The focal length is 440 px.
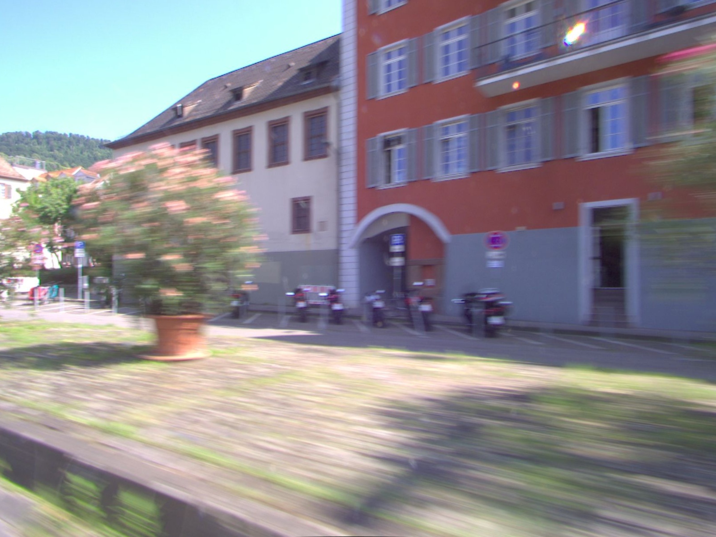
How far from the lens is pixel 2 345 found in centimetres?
664

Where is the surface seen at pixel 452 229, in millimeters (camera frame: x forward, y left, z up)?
(17144, -3662, 1458)

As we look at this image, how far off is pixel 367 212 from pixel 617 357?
39.6 feet

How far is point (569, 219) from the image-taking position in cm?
1479

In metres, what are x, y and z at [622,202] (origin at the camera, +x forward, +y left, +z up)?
(13.94, -8.25, 1.99)

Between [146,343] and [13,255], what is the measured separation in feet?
14.6

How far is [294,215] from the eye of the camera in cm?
2173

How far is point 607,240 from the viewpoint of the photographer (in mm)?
19643

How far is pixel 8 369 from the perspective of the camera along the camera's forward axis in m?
4.98

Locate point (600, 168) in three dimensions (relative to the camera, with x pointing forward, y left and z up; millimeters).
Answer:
(14377, -7803, 3101)

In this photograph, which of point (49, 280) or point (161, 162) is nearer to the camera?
point (161, 162)

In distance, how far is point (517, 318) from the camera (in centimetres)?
1557

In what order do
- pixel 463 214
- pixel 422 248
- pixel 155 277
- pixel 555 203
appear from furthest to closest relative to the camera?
pixel 422 248
pixel 463 214
pixel 555 203
pixel 155 277

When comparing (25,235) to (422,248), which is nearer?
(25,235)

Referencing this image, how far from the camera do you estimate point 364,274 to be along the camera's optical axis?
67.0 feet

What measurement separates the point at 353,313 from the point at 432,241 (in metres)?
4.32

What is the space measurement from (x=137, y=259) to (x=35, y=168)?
238 feet

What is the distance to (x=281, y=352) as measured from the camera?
21.6 ft

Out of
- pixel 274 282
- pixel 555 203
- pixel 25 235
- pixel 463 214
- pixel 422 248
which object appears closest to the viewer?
pixel 25 235

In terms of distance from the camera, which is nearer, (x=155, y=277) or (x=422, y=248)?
(x=155, y=277)

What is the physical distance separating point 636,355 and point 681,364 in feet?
3.27

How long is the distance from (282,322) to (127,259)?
379 inches

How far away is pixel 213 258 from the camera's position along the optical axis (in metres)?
5.68
